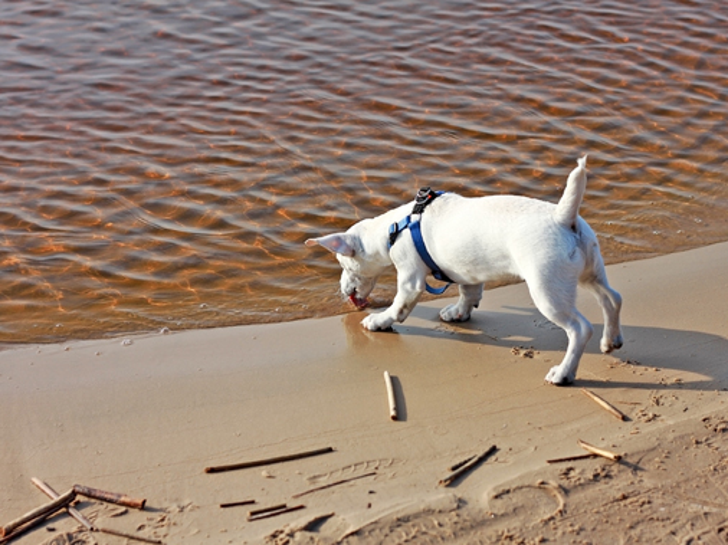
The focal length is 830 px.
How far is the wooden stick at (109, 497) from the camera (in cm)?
401.4
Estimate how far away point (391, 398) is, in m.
4.969
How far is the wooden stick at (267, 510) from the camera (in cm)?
388.7
